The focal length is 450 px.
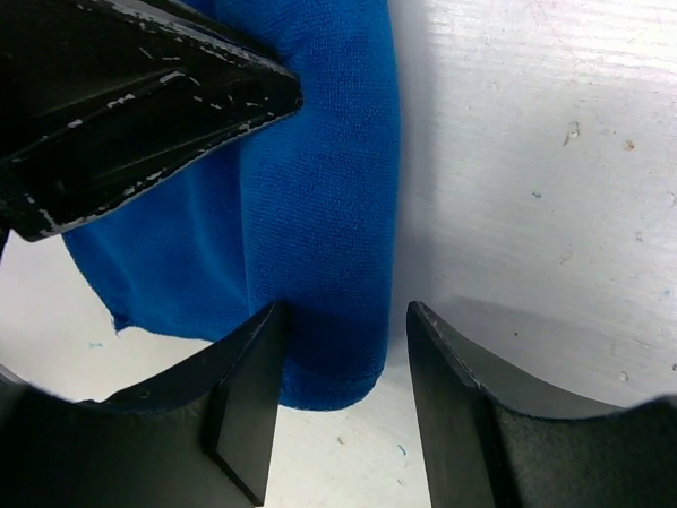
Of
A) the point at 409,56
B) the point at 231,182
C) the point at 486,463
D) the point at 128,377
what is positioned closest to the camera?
the point at 486,463

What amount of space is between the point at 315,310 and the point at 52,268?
0.234 metres

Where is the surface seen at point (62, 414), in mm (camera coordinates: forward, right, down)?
(40, -25, 14)

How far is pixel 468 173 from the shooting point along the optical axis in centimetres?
14.5

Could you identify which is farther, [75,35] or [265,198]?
[265,198]

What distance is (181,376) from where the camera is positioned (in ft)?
0.277

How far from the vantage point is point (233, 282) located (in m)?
0.186

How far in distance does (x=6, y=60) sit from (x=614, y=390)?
18.9cm

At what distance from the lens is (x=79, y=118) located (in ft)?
0.368

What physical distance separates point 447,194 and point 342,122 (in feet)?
0.147

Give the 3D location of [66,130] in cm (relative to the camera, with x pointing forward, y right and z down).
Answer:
(11.2, -6.8, -3.1)

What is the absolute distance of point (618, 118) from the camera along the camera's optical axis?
0.120 m

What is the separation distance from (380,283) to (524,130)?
0.210 feet

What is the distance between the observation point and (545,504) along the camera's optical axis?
52 mm

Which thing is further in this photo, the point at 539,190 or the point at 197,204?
the point at 197,204

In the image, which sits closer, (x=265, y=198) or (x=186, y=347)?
(x=265, y=198)

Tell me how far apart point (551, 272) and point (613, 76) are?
59 millimetres

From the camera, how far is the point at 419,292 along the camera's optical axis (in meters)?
0.166

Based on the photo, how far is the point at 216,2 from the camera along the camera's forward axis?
0.444ft

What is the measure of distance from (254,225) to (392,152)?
0.050 metres

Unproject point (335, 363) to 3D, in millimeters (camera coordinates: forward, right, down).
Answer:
(151, -1, 37)

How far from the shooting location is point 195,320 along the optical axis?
21.1 centimetres

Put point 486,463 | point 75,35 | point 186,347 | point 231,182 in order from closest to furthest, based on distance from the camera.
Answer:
point 486,463
point 75,35
point 231,182
point 186,347
